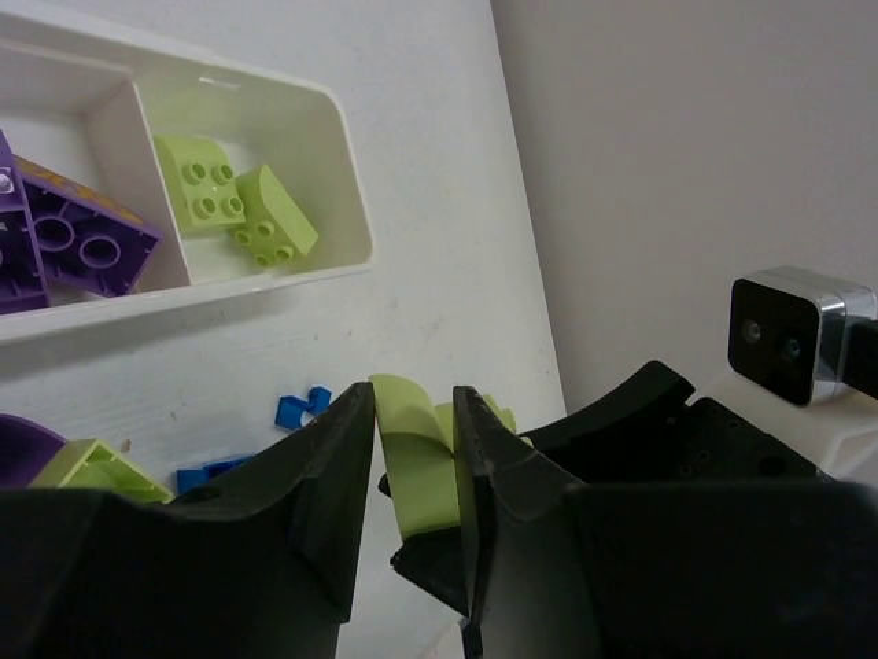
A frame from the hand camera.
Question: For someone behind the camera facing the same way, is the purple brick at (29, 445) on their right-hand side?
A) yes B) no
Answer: B

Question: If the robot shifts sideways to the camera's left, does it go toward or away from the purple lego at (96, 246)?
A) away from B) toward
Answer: B

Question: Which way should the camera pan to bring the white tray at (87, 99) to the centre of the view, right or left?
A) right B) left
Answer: B

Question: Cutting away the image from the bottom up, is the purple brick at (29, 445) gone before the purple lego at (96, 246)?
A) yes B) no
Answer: A

